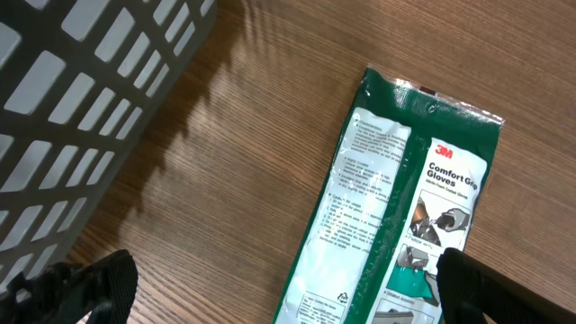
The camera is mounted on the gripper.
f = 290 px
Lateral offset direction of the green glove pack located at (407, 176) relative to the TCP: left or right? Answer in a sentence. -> It's right for the green glove pack.
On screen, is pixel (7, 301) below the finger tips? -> Yes.
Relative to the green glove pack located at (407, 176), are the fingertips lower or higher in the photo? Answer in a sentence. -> The fingertips are lower in the photo.
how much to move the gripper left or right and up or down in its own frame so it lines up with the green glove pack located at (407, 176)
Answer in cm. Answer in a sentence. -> The gripper should go 9.9 cm right and 4.5 cm down.
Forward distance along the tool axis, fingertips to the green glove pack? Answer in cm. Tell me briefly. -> About 14.2 cm along the axis.
